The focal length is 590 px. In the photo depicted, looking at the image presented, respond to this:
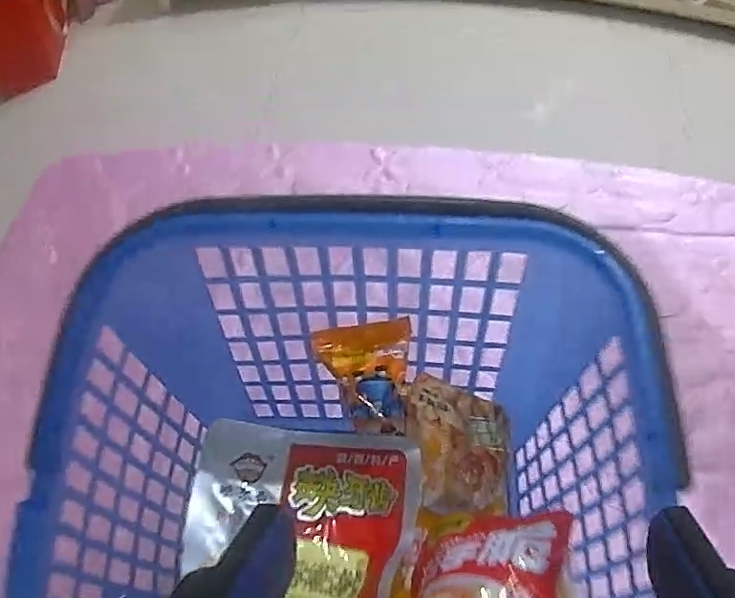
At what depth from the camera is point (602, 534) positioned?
0.155 m

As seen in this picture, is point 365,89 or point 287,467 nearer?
point 287,467

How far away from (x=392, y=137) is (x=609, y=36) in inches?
25.61

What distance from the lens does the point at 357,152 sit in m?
0.373

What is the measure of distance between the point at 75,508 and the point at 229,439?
0.255 feet

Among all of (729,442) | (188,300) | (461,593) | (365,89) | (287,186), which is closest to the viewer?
(461,593)

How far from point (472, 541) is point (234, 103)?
1084mm

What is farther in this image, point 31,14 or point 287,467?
point 31,14

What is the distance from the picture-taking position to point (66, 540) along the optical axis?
141mm

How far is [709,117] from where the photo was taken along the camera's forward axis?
106.5cm

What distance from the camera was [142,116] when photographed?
1108 mm

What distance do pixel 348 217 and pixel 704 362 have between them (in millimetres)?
220

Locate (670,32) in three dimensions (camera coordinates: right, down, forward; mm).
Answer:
(741, -712, 1252)

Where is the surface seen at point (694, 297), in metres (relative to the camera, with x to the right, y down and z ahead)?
(0.187, -0.004, 0.302)

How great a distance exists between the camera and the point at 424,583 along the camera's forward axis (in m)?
0.166

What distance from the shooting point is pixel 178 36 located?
4.185ft

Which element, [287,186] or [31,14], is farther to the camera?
[31,14]

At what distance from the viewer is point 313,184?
359 mm

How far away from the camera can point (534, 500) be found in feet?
0.711

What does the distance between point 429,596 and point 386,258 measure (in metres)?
0.105

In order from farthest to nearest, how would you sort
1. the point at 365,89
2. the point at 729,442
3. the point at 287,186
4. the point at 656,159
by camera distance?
the point at 365,89
the point at 656,159
the point at 287,186
the point at 729,442

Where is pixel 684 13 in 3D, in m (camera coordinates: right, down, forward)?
(0.785, -0.773, 1.240)

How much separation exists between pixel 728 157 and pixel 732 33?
594 millimetres
